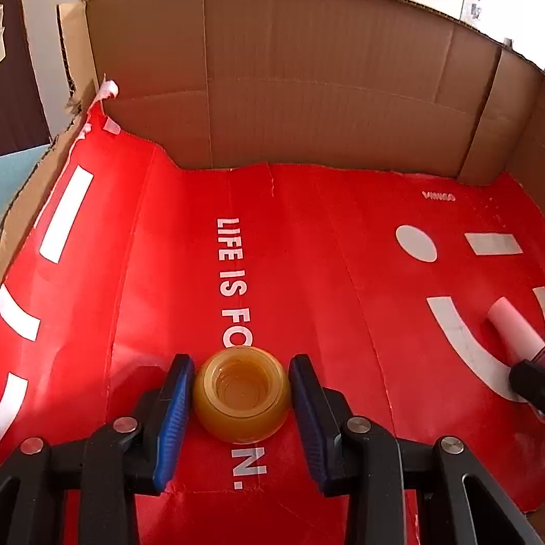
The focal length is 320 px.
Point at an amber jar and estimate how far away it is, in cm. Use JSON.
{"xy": [241, 400], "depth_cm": 10.4}
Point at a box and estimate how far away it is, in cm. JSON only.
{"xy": [325, 93], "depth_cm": 17.5}
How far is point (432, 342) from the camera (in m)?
0.137
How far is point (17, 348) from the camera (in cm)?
9.1
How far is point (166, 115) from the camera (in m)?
0.181
